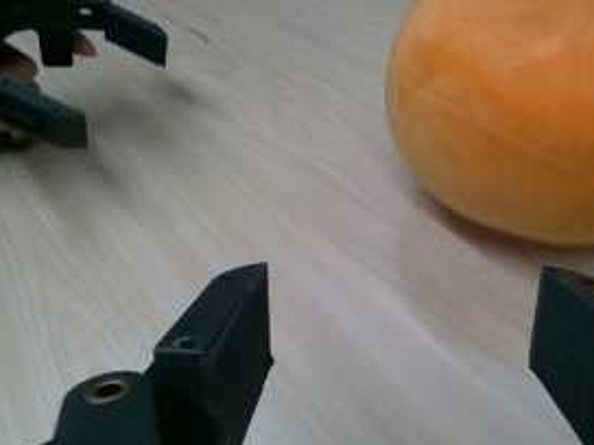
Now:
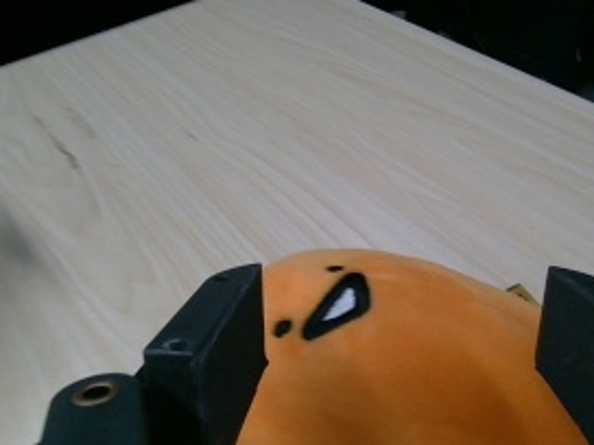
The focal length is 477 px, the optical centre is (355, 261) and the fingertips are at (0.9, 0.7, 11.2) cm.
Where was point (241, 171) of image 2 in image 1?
[350, 31]
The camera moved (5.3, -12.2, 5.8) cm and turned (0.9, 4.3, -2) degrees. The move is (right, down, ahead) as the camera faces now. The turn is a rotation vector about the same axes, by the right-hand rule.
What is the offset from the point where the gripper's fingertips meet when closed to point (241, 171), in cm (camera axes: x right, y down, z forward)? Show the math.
In image 1: (350, 31)
Lens distortion: small
Corrected for the turn = (350, 31) rotated by (-0.9, -4.3, 2) degrees = (322, 39)
Disparity in y = 39 − 171 = -132 px
Pixels from centre = 39 − 261 = -222 px
Depth = (focal length × move down − pixels from centre × move ahead) / disparity = (477 × (-12.2) − (-222) × 5.8) / (-132) = (-5819.4 − (-1287.6)) / (-132) = -4531.8 / (-132) = 34.3 cm
Right of the camera = (x − centre x) × depth / focal length = (241 − 355) × 34.3 / 477 = -8.2 cm
Down from the camera = (y − centre y) × depth / focal length = (171 − 261) × 34.3 / 477 = -6.5 cm
Offset = (right, down, depth) − fingertips = (-8.2, -6.5, 34.3) − (0.9, 0.7, 11.2) = (-9.1, -7.2, 23.1) cm
Between the fingers? no
